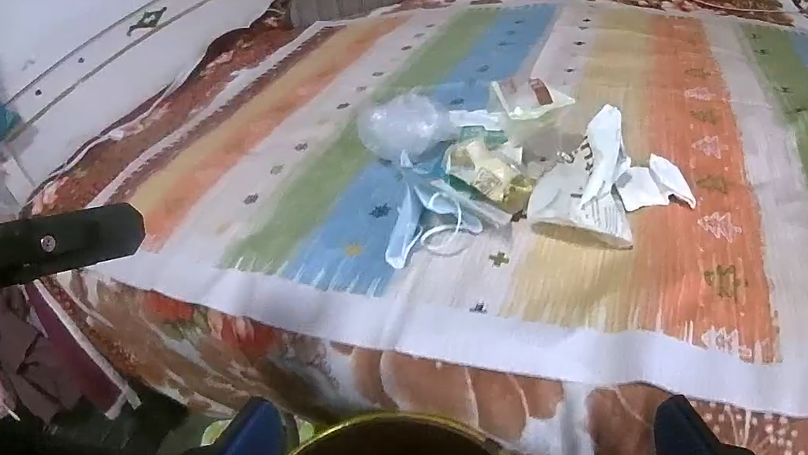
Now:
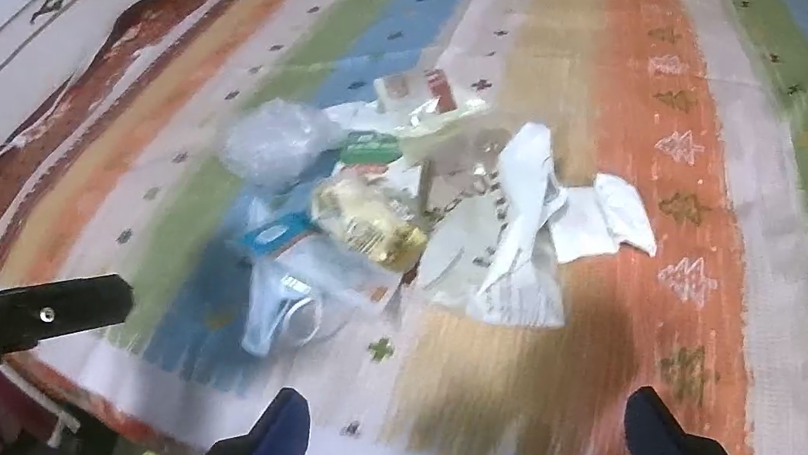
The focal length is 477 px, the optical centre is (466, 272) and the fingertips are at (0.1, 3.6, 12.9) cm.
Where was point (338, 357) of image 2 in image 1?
[464, 264]
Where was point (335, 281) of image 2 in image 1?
[463, 214]
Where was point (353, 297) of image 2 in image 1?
[476, 227]
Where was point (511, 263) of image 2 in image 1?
[599, 190]
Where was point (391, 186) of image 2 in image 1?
[504, 154]
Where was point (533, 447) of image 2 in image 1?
[617, 315]
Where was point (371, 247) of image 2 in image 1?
[493, 189]
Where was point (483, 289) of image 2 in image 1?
[580, 205]
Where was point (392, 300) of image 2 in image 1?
[505, 230]
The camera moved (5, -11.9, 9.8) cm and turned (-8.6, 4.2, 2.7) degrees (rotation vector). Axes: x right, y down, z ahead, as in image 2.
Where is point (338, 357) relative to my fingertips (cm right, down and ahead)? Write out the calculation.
Match in image 1: (464, 264)
Lens distortion: small
Without the rotation = (464, 264) rotated by (8.6, -4.2, -2.7) degrees = (427, 192)
Parallax in y = 192 - 357 = -165 px
Pixels from centre = 192 - 272 = -80 px
Depth = (focal length · move down - pixels from centre · move ahead) / parallax = (477 · (-11.9) - (-80) · 9.8) / (-165) = (-5676.3 - (-784)) / (-165) = -4892.3 / (-165) = 29.7 cm
Right of the camera ≈ -8.3 cm
Down from the camera ≈ 5.5 cm
Offset = (right, down, depth) - fingertips = (-8.3, 5.5, 29.7) - (0.1, 3.6, 12.9) = (-8.4, 1.9, 16.8) cm
Is that point where the fingertips would close? no
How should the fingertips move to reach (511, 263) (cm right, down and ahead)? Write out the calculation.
Match in image 1: (599, 190)
Lens distortion: small
Without the rotation = (599, 190) rotated by (8.6, -4.2, -2.7) degrees = (561, 110)
Parallax in y = 110 - 263 = -153 px
Pixels from centre = 110 - 272 = -162 px
Depth = (focal length · move down - pixels from centre · move ahead) / parallax = (477 · (-11.9) - (-162) · 9.8) / (-153) = (-5676.3 - (-1587.6)) / (-153) = -4088.7 / (-153) = 26.7 cm
Right of the camera = (x - centre x) · depth / focal length = (511 - 466) · 26.7 / 477 = 2.5 cm
Down from the camera = (y - centre y) · depth / focal length = (263 - 272) · 26.7 / 477 = -0.5 cm
Offset = (right, down, depth) - fingertips = (2.5, -0.5, 26.7) - (0.1, 3.6, 12.9) = (2.4, -4.1, 13.8) cm
Is that point where the fingertips would close? no
